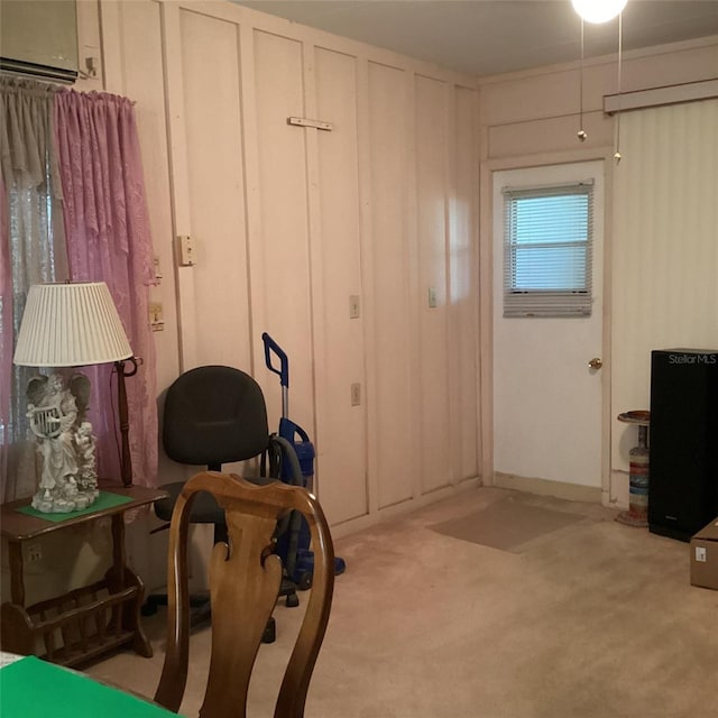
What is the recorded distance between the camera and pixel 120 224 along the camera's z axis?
10.2ft

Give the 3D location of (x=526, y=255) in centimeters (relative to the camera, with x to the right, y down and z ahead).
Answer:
(108, -67, 507)

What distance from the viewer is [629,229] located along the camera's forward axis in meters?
4.66

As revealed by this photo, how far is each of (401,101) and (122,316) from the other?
226cm

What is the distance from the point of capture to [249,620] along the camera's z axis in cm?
152

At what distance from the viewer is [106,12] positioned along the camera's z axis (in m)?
3.12

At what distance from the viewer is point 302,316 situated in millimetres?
4074

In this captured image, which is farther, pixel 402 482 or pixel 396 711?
pixel 402 482

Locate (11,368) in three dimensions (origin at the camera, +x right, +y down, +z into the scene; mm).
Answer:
(-1246, 34, 2834)

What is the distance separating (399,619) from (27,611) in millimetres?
1468

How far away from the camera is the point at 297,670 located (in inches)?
55.8

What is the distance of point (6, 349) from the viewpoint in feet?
9.14

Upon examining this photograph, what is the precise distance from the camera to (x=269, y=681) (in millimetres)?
2840

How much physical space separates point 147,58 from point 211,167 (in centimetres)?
53

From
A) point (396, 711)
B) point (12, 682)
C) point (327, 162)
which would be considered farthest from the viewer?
point (327, 162)

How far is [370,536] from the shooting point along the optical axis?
4.36m

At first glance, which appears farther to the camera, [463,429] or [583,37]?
[463,429]

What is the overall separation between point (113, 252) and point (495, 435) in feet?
10.1

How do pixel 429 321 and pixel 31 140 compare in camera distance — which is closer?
pixel 31 140

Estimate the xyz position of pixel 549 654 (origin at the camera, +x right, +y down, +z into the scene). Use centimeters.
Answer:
(72, 113, 301)

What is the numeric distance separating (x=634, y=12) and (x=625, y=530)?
107 inches

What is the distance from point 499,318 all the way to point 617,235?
94cm

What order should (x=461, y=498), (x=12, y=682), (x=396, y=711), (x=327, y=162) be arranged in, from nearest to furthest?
1. (x=12, y=682)
2. (x=396, y=711)
3. (x=327, y=162)
4. (x=461, y=498)
